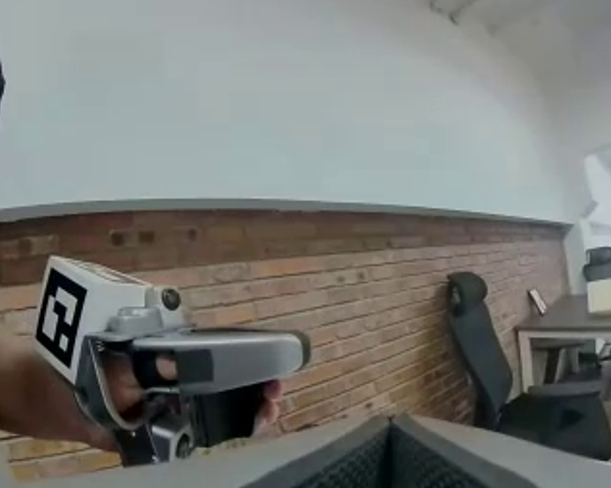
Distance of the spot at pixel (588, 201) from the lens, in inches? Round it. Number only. 75
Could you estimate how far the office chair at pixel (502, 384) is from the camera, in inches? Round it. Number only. 39
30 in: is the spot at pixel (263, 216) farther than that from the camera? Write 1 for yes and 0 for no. 1
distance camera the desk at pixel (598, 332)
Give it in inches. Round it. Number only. 37
